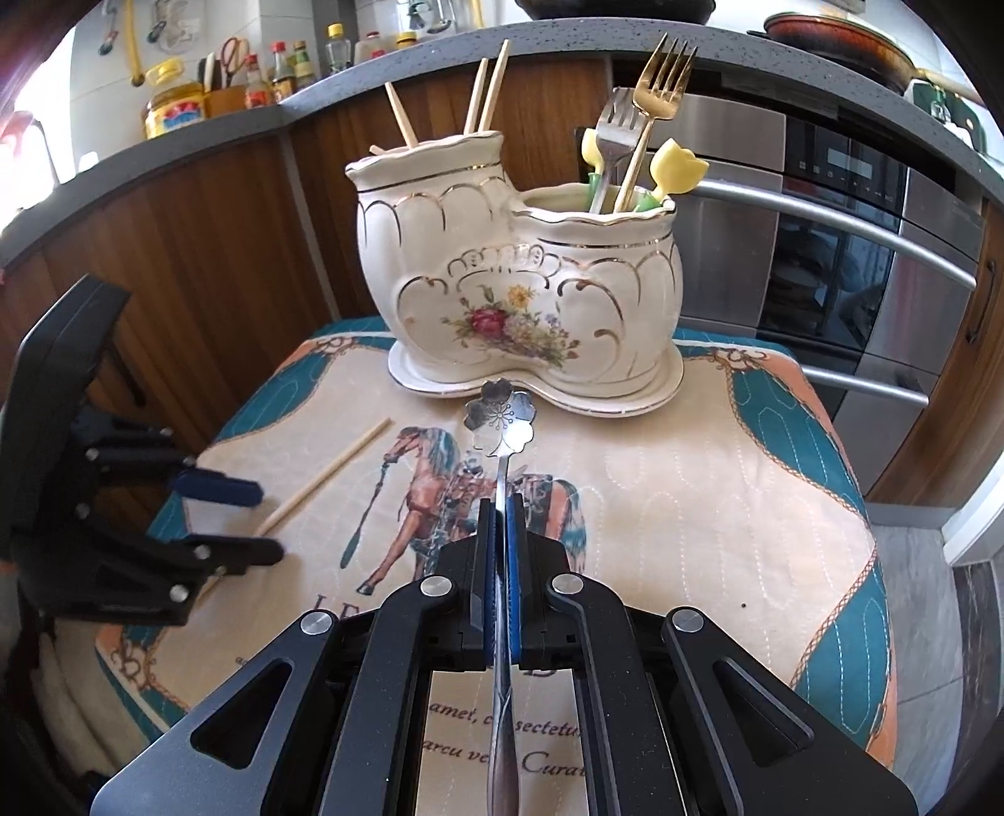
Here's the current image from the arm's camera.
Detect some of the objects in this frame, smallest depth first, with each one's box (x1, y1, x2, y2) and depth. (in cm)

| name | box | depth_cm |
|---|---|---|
| silver fork | [589, 88, 644, 214] | 15.7 |
| white ceramic utensil holder | [346, 132, 682, 399] | 17.1 |
| wooden chopstick | [385, 82, 419, 148] | 18.2 |

